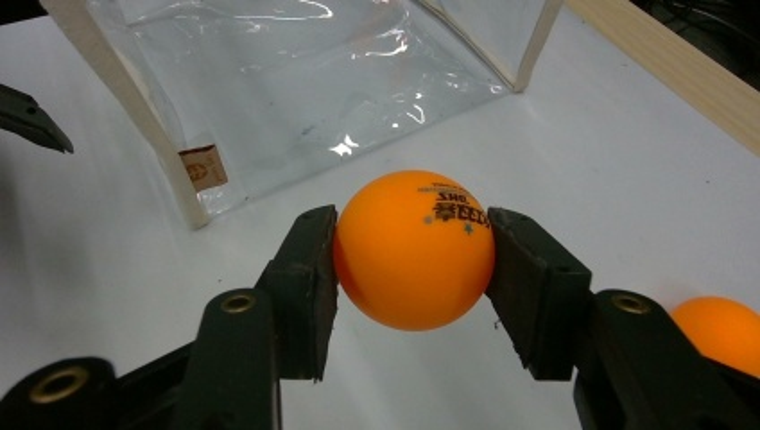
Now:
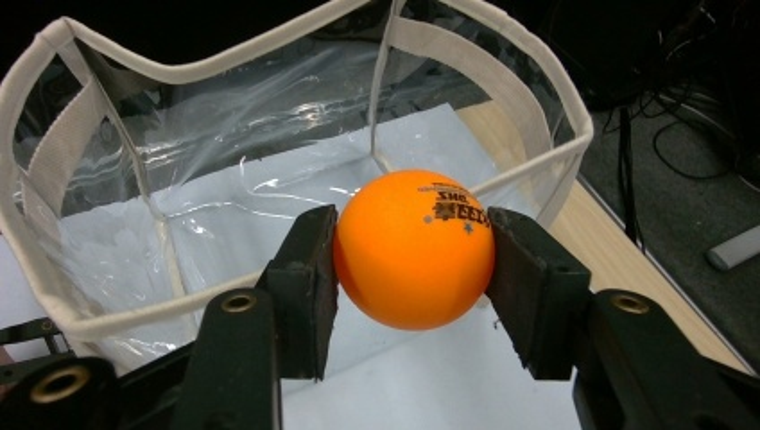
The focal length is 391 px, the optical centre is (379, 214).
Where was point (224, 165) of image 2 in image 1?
out of view
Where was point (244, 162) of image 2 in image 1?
out of view
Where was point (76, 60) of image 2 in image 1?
out of view
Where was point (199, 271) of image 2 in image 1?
[172, 78]
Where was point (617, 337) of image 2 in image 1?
on the gripper
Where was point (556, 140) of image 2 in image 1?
out of view
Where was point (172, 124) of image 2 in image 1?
out of view
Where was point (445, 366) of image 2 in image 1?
[484, 152]
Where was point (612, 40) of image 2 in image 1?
out of view
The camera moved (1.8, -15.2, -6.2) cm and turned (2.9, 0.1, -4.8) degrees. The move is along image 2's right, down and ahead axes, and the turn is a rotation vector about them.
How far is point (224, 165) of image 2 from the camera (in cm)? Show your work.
In image 1: out of view, so can't triangulate
Depth by eye ≈ 40.9 cm
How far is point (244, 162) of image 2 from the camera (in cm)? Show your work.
In image 1: out of view, so can't triangulate
Depth by eye ≈ 41.8 cm
